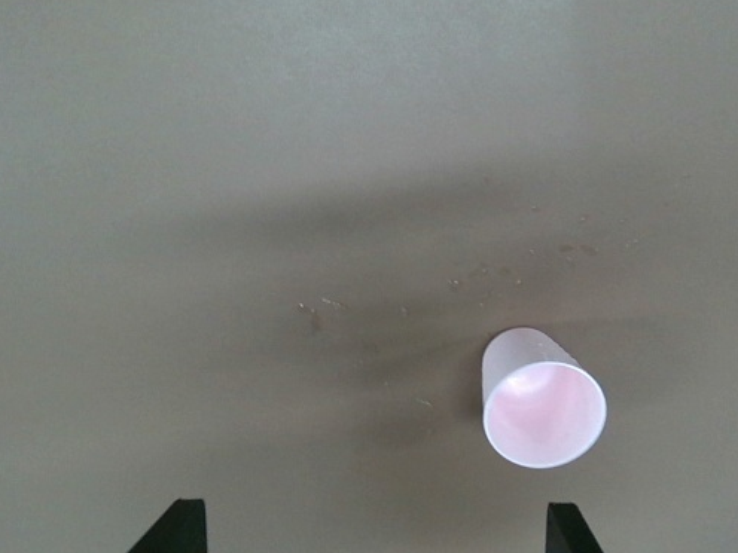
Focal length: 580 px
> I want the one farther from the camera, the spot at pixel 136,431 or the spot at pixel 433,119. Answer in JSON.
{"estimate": "spot at pixel 136,431"}
